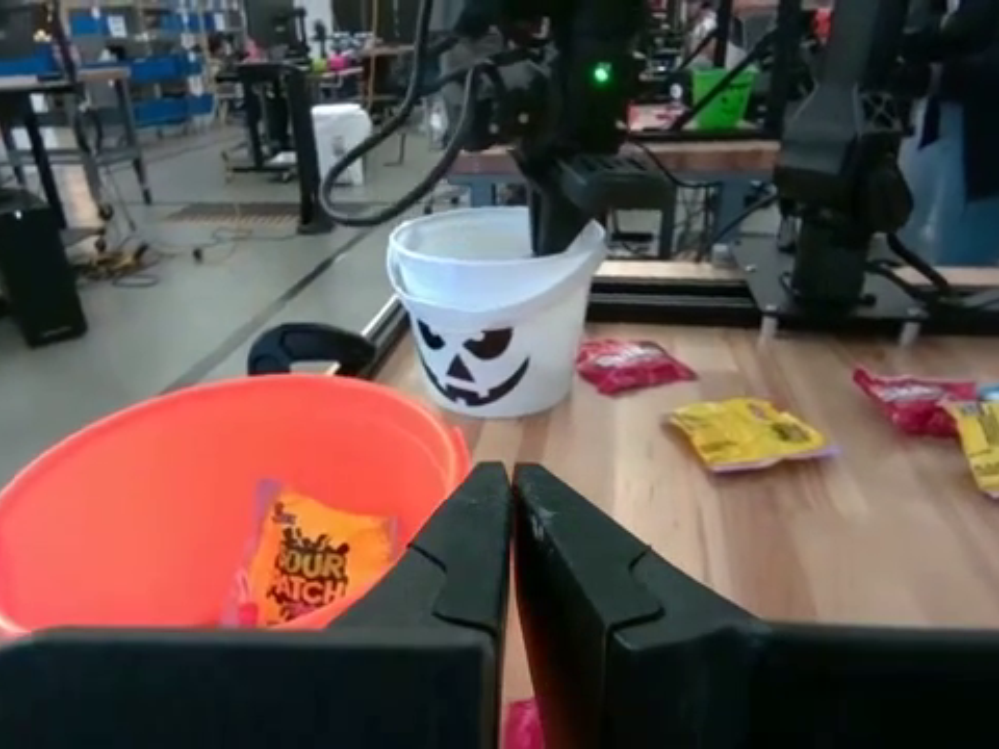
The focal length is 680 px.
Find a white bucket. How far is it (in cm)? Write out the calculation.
Location: (492, 300)
Opposite edges: (408, 313), (583, 313)
Size in pixels = 583 - 408 = 175 px
Physical size ~ 11.6 cm
Depth = focal length * physical size / size in pixels = 680 * 11.6 / 175 = 45.1 cm
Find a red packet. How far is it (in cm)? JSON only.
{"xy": [912, 398], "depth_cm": 43.1}
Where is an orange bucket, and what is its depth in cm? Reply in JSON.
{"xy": [107, 541], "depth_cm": 24.4}
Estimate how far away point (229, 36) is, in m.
5.106
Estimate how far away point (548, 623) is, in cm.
8.0
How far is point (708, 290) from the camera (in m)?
0.631
